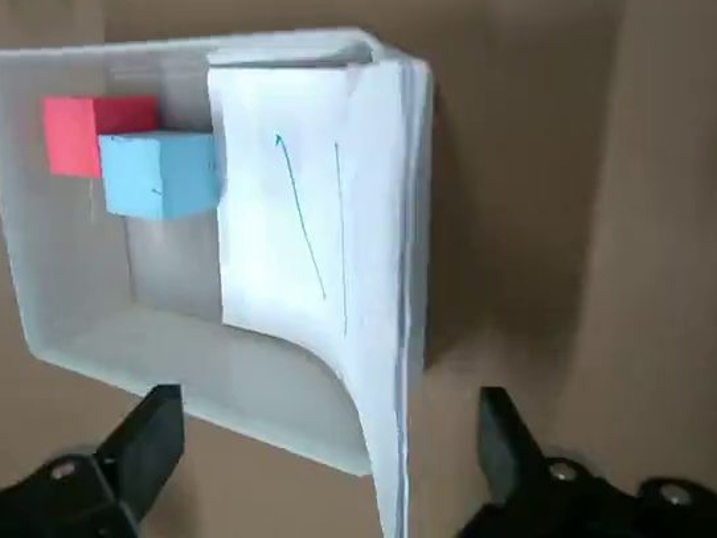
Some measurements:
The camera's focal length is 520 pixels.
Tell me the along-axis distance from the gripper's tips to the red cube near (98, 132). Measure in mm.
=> Approximately 240 millimetres
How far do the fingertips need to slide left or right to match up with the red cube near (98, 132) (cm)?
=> 19.4 centimetres to the left
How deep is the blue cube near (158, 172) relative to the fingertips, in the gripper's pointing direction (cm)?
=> Approximately 21.7 centimetres
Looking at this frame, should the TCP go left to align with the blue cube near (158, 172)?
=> Yes
